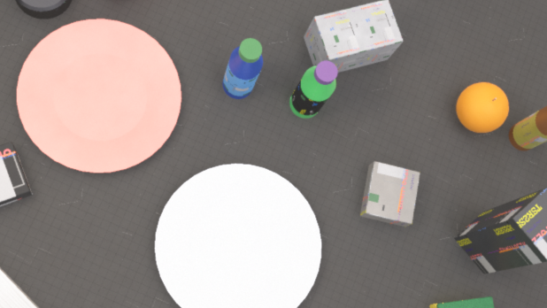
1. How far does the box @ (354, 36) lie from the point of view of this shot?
110.3 centimetres
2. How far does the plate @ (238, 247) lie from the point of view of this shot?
107.2 centimetres
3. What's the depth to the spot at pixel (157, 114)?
109.3 centimetres
